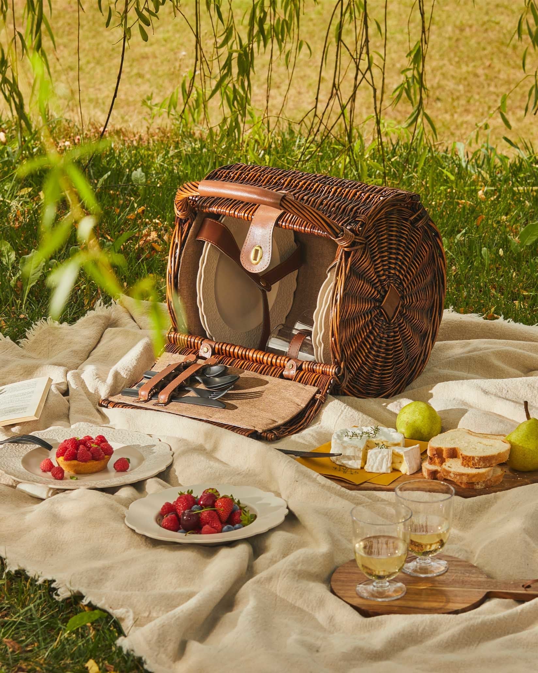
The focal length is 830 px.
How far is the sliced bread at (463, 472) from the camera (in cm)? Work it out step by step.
Edge pixels: (441, 465), (490, 477)
Actual size across the line of sight ~ 12.8 cm
Size in the image = sqrt((490 - 441)**2 + (477 - 465)**2) = 50 px
Depth = focal length * actual size / size in the image = 830 * 12.8 / 50 = 212.5 cm
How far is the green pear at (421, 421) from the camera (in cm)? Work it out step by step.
Edge pixels: (395, 421), (441, 421)
Actual size across the line of sight ~ 13.2 cm
Size in the image = 441 - 395 = 46 px
Depth = focal length * actual size / size in the image = 830 * 13.2 / 46 = 238.2 cm
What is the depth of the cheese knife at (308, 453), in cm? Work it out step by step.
Edge pixels: (278, 450), (341, 455)
Actual size across the line of sight ~ 16.9 cm
Size in the image = sqrt((341 - 278)**2 + (455 - 450)**2) = 63 px
Depth = focal length * actual size / size in the image = 830 * 16.9 / 63 = 222.7 cm
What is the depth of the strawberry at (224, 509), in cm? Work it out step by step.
Edge pixels: (224, 496), (224, 523)
Actual size across the line of sight ~ 6.1 cm
Size in the image = 523 - 496 = 27 px
Depth = focal length * actual size / size in the image = 830 * 6.1 / 27 = 187.5 cm
